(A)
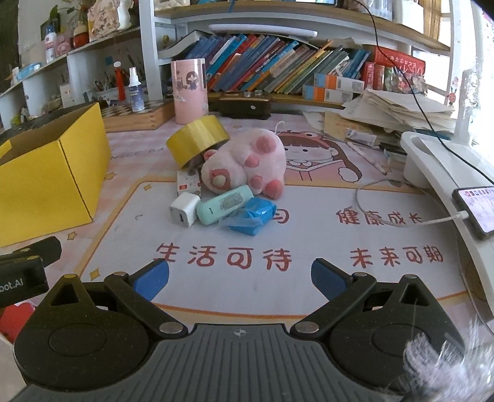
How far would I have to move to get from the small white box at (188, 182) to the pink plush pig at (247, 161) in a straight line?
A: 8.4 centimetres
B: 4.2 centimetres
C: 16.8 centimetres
A: 8.4 centimetres
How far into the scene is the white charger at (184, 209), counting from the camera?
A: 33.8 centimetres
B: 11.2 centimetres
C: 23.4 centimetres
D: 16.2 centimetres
C: 23.4 centimetres
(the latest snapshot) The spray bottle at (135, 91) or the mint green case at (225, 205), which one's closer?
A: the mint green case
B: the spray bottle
A: the mint green case
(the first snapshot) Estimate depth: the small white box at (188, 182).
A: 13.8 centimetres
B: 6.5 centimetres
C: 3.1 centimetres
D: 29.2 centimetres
D: 29.2 centimetres
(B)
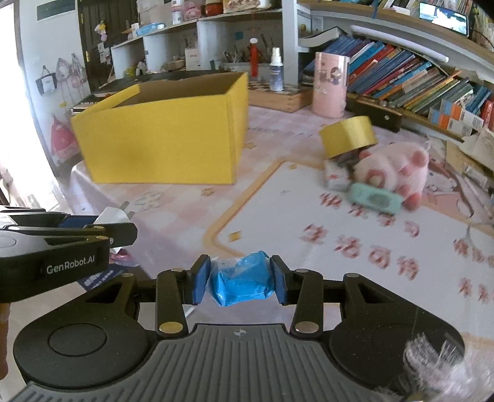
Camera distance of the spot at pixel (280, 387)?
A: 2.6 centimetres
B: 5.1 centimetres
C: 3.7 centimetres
C: 3.7 centimetres
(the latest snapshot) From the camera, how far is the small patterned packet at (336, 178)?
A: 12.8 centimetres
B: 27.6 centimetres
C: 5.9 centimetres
B: 27.6 centimetres
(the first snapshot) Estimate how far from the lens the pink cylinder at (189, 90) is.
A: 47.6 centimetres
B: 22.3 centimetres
A: 47.6 centimetres
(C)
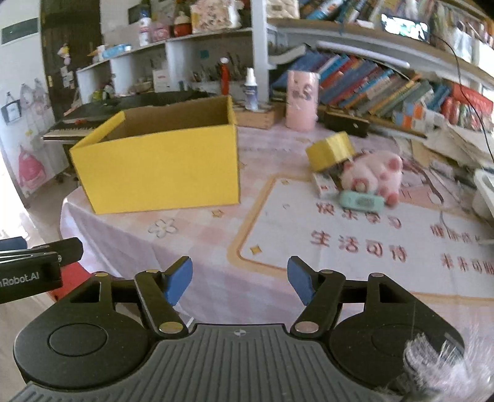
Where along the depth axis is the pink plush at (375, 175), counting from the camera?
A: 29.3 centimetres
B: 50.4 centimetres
A: 29.3 centimetres
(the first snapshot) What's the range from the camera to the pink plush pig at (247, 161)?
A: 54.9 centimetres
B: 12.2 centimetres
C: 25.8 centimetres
C: 25.8 centimetres
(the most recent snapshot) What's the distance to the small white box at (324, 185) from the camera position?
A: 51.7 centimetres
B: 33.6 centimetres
B: 33.6 centimetres
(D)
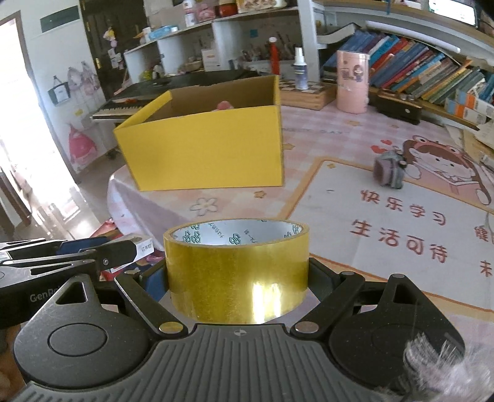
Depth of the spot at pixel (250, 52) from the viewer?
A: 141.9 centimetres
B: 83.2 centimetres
B: 83.2 centimetres
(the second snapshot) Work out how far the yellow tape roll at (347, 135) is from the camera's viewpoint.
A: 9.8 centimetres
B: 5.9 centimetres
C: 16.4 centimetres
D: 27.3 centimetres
D: 27.3 centimetres
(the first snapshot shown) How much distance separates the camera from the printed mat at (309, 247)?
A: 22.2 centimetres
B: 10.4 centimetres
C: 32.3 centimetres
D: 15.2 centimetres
A: 22.2 centimetres
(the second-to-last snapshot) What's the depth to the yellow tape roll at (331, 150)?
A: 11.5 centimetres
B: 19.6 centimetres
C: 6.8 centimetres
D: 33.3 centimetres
D: 33.3 centimetres
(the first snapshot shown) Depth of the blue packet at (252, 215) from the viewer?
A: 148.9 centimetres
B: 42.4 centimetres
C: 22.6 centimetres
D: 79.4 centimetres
C: 22.6 centimetres
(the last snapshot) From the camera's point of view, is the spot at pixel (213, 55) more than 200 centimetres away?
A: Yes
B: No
B: No
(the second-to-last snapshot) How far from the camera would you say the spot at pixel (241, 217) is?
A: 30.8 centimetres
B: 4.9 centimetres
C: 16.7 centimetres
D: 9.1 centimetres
A: 30.8 centimetres
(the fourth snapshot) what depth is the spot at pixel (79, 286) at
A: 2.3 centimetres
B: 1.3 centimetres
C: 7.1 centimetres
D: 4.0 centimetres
C: 7.1 centimetres
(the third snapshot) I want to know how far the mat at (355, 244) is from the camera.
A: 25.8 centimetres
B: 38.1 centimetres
A: 25.8 centimetres
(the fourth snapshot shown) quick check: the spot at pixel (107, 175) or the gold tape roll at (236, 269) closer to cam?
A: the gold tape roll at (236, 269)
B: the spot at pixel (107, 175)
A: the gold tape roll at (236, 269)
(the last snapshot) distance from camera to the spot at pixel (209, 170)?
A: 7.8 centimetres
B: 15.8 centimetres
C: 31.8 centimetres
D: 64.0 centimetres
C: 31.8 centimetres
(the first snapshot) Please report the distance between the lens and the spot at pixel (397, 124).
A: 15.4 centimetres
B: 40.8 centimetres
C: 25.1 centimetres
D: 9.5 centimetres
B: 40.8 centimetres
